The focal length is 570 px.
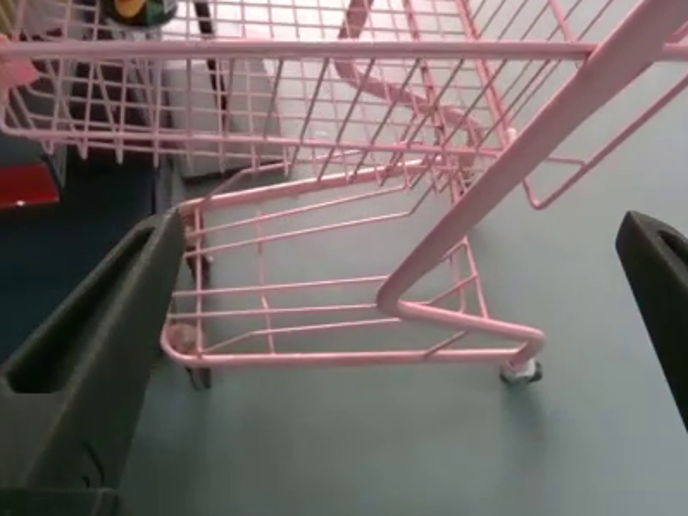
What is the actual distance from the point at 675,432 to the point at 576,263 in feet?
1.174

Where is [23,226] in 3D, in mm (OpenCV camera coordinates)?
(-523, -51, 936)

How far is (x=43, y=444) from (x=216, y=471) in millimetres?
949

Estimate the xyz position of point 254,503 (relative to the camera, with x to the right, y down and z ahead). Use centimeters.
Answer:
(-14.5, 39.6, 92.9)

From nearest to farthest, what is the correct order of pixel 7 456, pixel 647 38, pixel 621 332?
pixel 7 456 < pixel 647 38 < pixel 621 332

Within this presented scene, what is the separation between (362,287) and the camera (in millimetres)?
1076

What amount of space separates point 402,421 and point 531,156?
2.340ft

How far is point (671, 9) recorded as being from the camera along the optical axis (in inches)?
11.04

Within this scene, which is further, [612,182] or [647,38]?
[612,182]

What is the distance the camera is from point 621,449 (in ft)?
3.326

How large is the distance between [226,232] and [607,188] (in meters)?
0.838

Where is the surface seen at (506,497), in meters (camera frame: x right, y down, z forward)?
(0.274, 0.407, 0.965)

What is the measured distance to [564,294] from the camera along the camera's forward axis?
113.7 cm

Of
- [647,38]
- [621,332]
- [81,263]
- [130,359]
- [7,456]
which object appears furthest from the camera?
[621,332]

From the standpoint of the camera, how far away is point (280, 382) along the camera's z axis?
39.80 inches

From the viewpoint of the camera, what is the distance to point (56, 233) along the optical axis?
94.0 centimetres

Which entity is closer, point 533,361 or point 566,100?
point 566,100

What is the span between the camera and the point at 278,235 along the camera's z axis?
1.107m

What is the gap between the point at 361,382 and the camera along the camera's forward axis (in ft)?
3.364

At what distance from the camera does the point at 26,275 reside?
0.909 metres

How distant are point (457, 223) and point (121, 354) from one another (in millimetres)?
409

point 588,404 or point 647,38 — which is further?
point 588,404

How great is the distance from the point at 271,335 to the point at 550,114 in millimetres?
741
